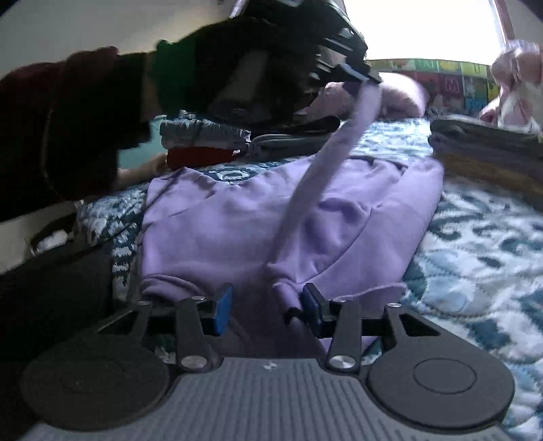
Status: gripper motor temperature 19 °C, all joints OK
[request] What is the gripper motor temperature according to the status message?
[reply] The gripper motor temperature is 19 °C.
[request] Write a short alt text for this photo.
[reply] A robot gripper and a dark robot arm handle a piece of clothing on a bed.
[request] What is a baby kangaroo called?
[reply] A joey
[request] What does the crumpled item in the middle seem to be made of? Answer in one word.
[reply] Fabric
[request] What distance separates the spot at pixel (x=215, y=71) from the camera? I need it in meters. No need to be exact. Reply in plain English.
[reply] Along the camera's viewing axis, the spot at pixel (x=215, y=71) is 0.15 m out.
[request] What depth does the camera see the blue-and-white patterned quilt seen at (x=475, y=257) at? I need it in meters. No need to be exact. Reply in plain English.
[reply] The z-distance from the camera to the blue-and-white patterned quilt seen at (x=475, y=257) is 0.17 m.
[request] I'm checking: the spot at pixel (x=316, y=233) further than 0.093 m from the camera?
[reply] yes
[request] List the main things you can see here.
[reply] Garment, patterned bedding, robot arm, gripper fingers, folded cloths
